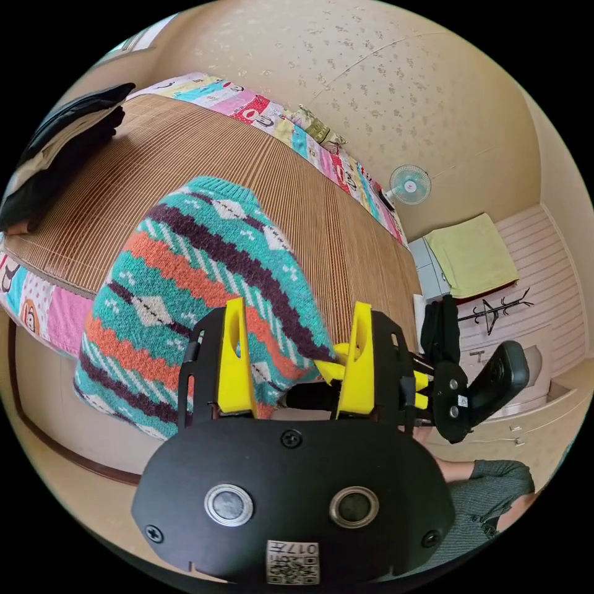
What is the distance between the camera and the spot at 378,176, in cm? 131.6cm
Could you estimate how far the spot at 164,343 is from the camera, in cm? 15.5cm
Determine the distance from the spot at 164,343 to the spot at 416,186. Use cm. 184.7cm
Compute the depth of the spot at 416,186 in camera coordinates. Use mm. 1119mm
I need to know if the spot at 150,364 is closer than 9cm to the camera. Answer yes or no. no
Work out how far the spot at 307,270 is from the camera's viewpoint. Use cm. 46.4cm
